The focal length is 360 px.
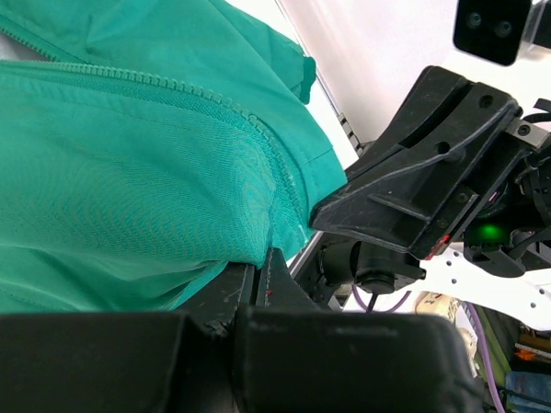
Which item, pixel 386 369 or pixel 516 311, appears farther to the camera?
pixel 516 311

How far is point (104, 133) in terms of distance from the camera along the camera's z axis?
0.131 meters

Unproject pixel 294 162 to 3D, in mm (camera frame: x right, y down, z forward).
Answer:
(8, -19, 153)

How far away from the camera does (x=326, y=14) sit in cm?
61.6

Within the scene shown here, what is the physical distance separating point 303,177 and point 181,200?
0.056m

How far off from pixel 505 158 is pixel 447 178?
0.034m

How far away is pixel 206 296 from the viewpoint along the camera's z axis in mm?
91

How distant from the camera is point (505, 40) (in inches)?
7.91

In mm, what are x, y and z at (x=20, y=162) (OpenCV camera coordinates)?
(-92, -16, 129)

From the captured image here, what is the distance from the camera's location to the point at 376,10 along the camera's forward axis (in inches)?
22.43

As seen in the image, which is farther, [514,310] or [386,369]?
[514,310]

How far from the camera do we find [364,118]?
699mm

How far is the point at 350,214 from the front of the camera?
19.0 centimetres

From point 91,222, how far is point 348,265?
0.418m

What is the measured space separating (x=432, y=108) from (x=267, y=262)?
0.464 ft

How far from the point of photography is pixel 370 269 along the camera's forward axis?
45.5cm

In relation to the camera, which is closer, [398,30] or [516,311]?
[516,311]

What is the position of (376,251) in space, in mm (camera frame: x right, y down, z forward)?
(129, 57, 458)

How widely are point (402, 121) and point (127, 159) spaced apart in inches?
5.89

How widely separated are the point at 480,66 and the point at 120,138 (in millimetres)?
550

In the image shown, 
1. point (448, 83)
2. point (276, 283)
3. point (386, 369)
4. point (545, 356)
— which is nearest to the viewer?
point (386, 369)

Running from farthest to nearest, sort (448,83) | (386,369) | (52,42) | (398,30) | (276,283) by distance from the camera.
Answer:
1. (398,30)
2. (52,42)
3. (448,83)
4. (276,283)
5. (386,369)

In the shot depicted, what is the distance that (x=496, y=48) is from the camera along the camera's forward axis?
207 mm
